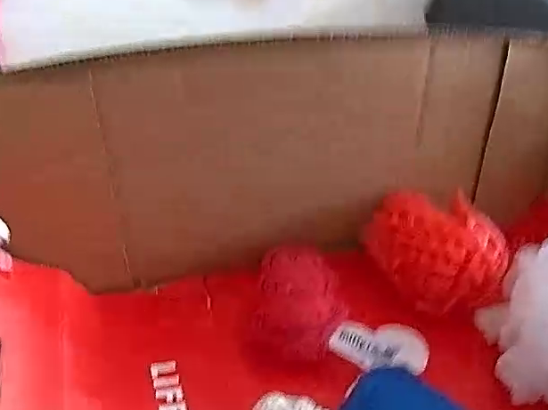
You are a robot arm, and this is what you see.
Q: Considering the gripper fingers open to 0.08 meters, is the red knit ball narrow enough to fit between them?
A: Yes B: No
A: A: Yes
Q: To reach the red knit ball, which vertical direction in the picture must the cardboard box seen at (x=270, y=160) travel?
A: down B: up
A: A: down
